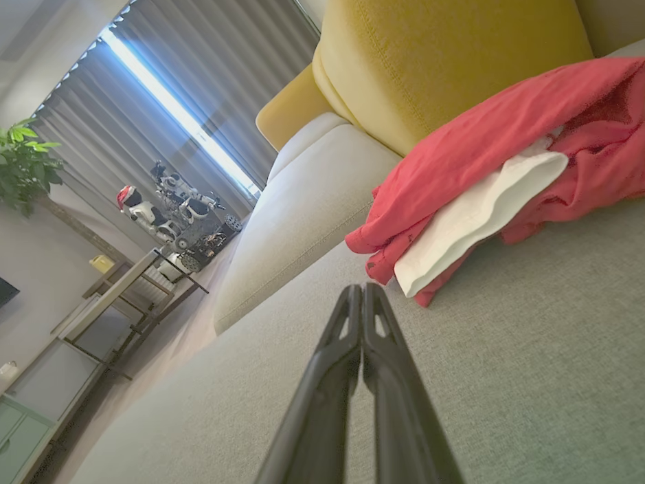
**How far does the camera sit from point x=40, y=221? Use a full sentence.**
Along the camera's viewing axis, point x=40, y=221 is 3.205 meters out.

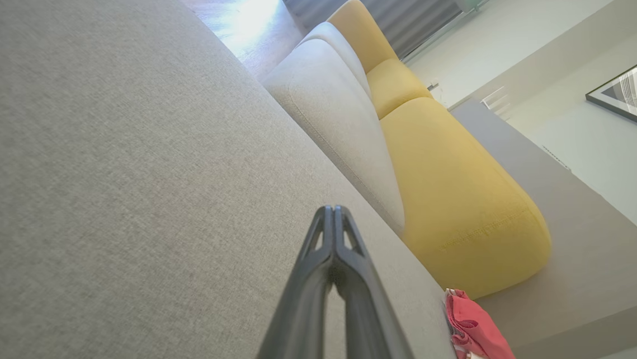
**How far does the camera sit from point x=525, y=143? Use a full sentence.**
Along the camera's viewing axis, point x=525, y=143 is 1.210 meters out.

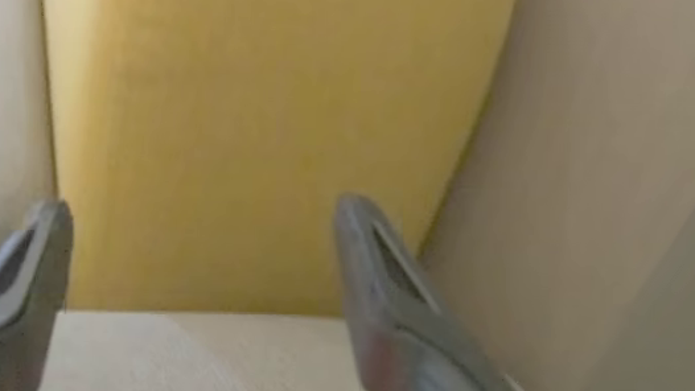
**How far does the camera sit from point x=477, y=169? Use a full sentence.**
Along the camera's viewing axis, point x=477, y=169 is 0.562 meters out.

